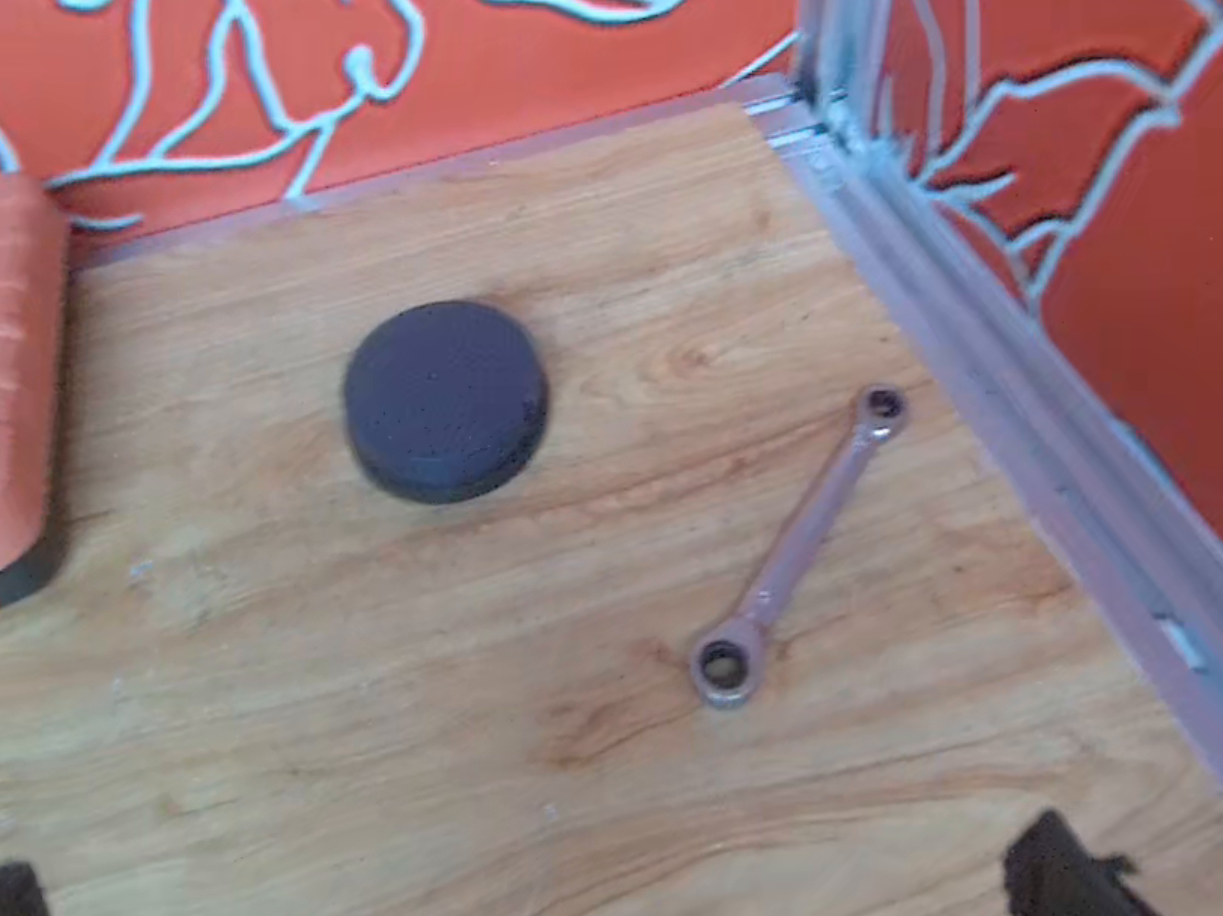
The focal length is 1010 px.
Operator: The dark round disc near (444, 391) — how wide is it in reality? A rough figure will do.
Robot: ~8 cm
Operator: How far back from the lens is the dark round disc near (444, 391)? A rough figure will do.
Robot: ~39 cm
